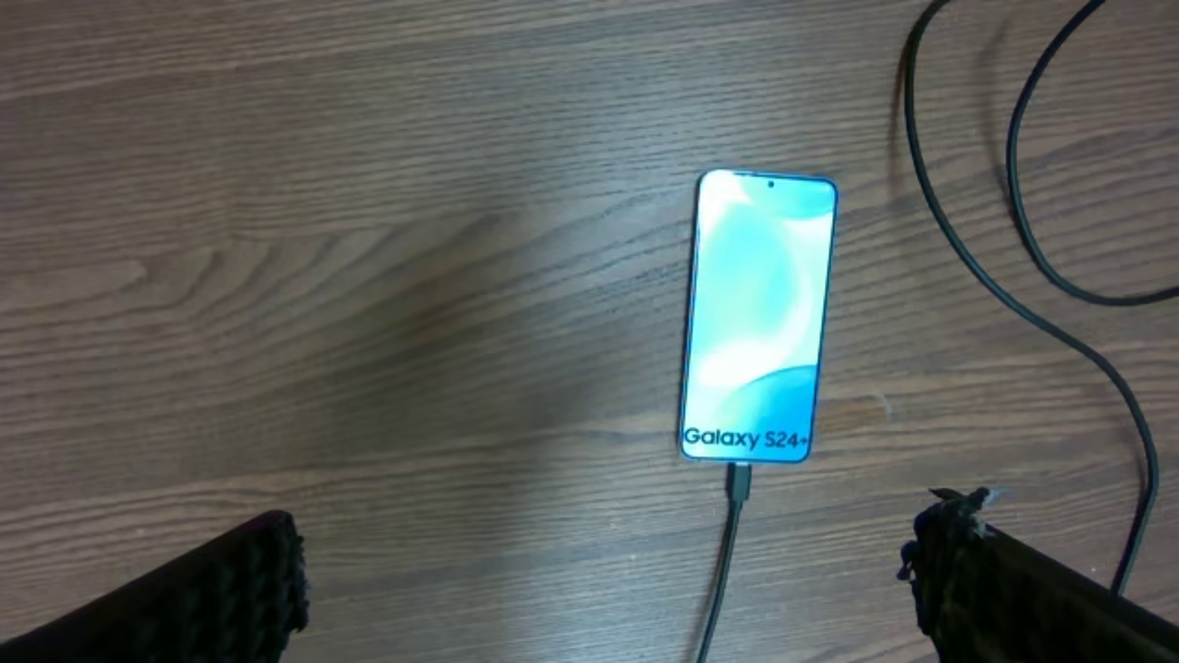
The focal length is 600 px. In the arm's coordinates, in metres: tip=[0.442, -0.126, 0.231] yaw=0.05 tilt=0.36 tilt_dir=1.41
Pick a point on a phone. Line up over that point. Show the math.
Phone: at (763, 251)
Where the gripper would land: (554, 351)
Offset right in the picture ≈ 0.111 m
Offset up in the picture ≈ 0.056 m
Picture right, in the arm's axes = (cos(yaw), sin(yaw)) = (cos(0.05), sin(0.05)) = (0.999, 0.050)
Picture up, in the arm's axes = (-sin(yaw), cos(yaw)) = (-0.050, 0.999)
Move = offset right · picture right + offset up · picture up = 0.111 · (0.999, 0.050) + 0.056 · (-0.050, 0.999) = (0.108, 0.061) m
New position = tip + move = (0.442, -0.126) + (0.108, 0.061) = (0.550, -0.065) m
Distance to move = √(0.108² + 0.061²) = 0.124 m
Lined up before the move (within 0.02 m)? 0.124 ≥ 0.02, so no
